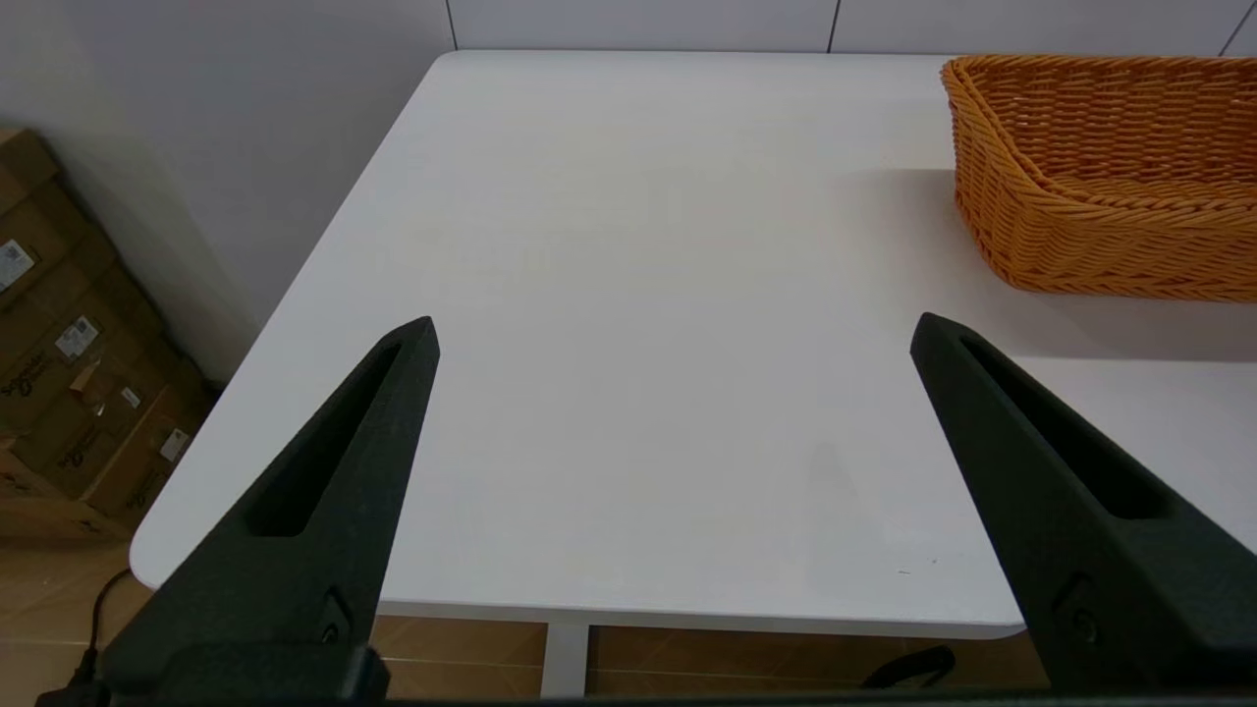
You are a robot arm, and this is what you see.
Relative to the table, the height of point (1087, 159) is 25 mm.
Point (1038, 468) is 199 mm above the table.
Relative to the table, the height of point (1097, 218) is 83 mm.
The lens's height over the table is 271 mm.
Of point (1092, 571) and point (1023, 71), point (1092, 571) is higher.
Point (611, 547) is 0 mm above the table.
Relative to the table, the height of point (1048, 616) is 188 mm.
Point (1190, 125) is 51 mm above the table.
